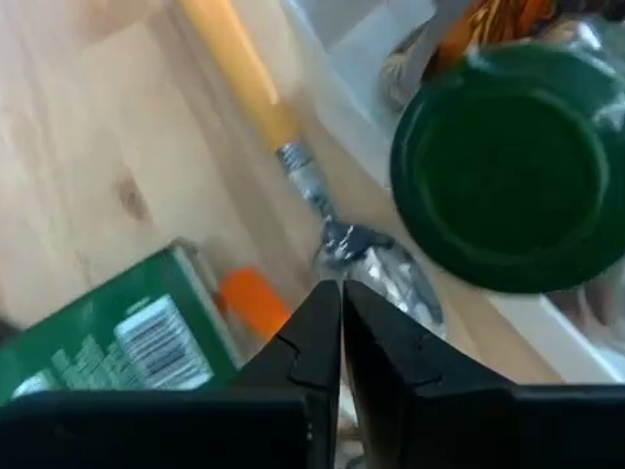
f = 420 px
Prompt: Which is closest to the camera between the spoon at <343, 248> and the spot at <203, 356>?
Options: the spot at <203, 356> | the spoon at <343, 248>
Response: the spot at <203, 356>

